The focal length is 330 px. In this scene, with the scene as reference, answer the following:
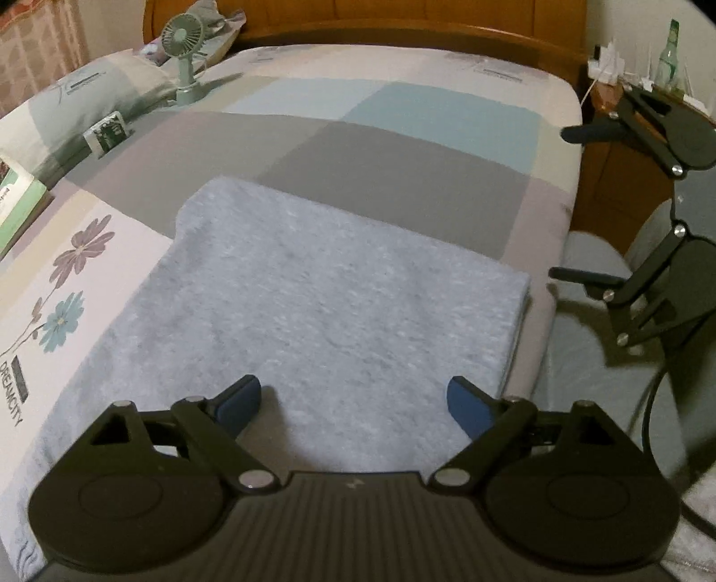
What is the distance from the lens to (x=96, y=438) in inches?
2.50

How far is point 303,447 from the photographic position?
15.6cm

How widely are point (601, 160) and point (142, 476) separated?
0.718 meters

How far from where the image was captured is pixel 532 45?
48.6cm

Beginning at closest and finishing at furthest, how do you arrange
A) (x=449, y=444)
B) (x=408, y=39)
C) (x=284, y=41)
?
(x=449, y=444) → (x=408, y=39) → (x=284, y=41)

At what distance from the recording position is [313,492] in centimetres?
5.6

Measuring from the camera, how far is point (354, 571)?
37 millimetres

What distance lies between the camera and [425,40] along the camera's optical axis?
24.05 inches

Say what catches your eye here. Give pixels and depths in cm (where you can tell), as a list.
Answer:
- bottle [669,58]
- wooden headboard [402,17]: 59.1 cm
- small box [107,134]
- pillow [75,93]
- folded light grey-blue garment [339,305]
- small green fan [183,58]

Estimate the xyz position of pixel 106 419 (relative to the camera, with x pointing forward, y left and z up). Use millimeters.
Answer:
(72, 72, -34)

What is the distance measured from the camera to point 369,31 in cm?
65.8

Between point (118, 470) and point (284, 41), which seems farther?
point (284, 41)

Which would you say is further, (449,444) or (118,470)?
(449,444)

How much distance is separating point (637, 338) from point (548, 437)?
0.403 feet

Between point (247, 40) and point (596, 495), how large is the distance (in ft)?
4.239

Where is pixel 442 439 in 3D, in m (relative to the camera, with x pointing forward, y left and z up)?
(0.151, -0.042, -0.067)

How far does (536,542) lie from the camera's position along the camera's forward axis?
0.123 feet
